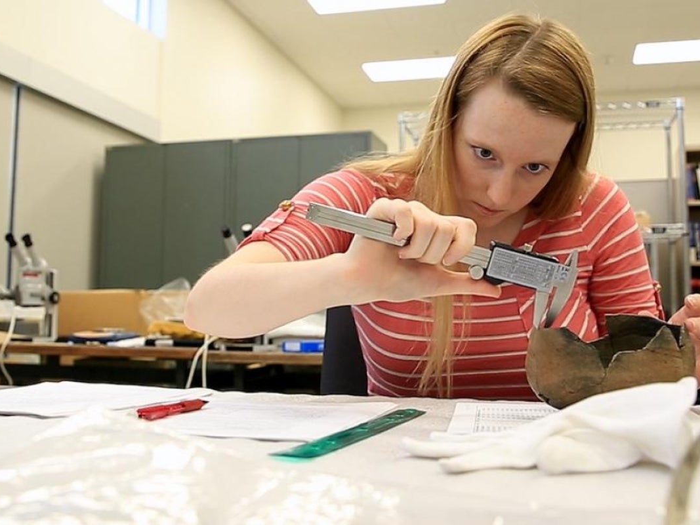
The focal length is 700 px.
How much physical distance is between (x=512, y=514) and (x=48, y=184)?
375cm

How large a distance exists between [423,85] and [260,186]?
112 inches

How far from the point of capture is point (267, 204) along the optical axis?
13.3 feet

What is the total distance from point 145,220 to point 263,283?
138 inches

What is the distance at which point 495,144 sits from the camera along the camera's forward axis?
0.92 meters

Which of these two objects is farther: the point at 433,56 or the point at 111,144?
the point at 433,56

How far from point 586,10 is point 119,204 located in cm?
338

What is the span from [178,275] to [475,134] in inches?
133

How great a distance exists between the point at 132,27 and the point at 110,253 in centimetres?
131

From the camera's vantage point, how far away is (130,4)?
13.8ft

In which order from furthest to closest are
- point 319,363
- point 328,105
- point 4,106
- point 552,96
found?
1. point 328,105
2. point 4,106
3. point 319,363
4. point 552,96

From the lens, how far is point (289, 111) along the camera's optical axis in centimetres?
608

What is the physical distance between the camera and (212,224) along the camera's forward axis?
4.09m

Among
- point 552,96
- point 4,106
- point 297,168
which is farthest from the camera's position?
point 297,168

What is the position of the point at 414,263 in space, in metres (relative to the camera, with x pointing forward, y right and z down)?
(0.82, 0.08, 0.00)

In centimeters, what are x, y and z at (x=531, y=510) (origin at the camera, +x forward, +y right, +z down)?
(33, 9, 12)

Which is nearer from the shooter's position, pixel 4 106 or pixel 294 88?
pixel 4 106

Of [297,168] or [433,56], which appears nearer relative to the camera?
[297,168]

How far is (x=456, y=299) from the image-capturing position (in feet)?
3.20

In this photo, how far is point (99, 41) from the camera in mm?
3795

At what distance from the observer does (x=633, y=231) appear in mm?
1096

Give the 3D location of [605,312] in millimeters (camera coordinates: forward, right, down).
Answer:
(1063, 389, 75)

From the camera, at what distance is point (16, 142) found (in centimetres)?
340
